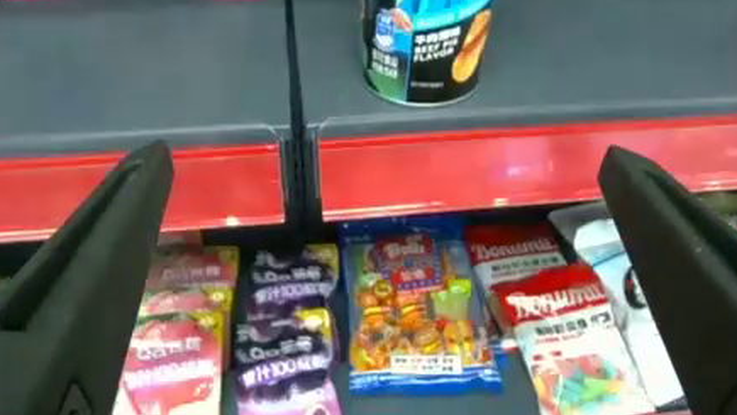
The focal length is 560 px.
### Less than 100 centimeters between the lens and the spot at <598, 366>?
a: No b: Yes
b

### Less than 5 centimeters between the lens and the spot at <688, 358>?
a: Yes b: No
b

### Less than 50 centimeters between the lens and the spot at <94, 0>?
a: No b: Yes
b

### Less than 5 centimeters between the lens and the spot at <664, 215>?
a: No b: Yes
a

